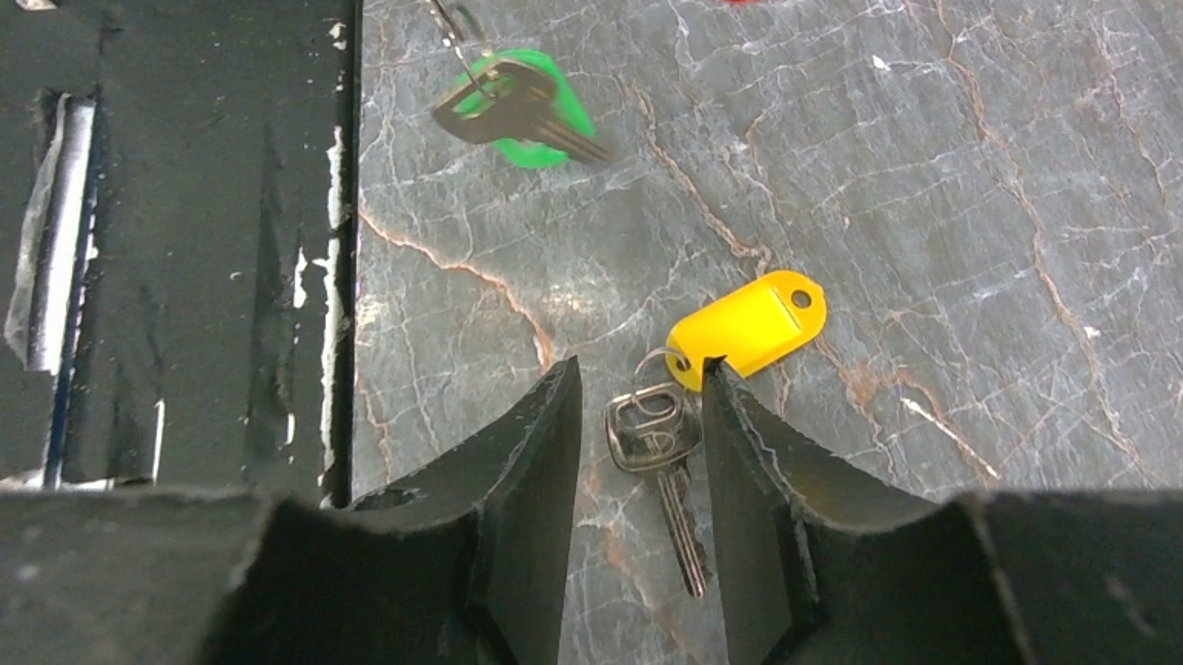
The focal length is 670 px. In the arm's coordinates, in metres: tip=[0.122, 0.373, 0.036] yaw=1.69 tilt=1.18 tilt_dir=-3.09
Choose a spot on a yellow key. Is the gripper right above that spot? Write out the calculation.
Yellow key: at (748, 327)
Where the gripper would land: (625, 391)
Offset right in the picture ~ 0.032 m
Offset up in the picture ~ 0.017 m
Picture right, in the arm's axes = (cos(yaw), sin(yaw)) = (cos(1.69), sin(1.69)) = (-0.119, 0.993)
Picture up, in the arm's axes = (-sin(yaw), cos(yaw)) = (-0.993, -0.119)
Move = offset right * picture right + offset up * picture up = 0.032 * (-0.119, 0.993) + 0.017 * (-0.993, -0.119) = (-0.021, 0.030) m
New position = tip + move = (0.122, 0.373) + (-0.021, 0.030) = (0.101, 0.403) m
Distance to move = sqrt((-0.021)**2 + 0.030**2) = 0.037 m
Lined up (within 0.02 m)? 0.037 >= 0.02, so no
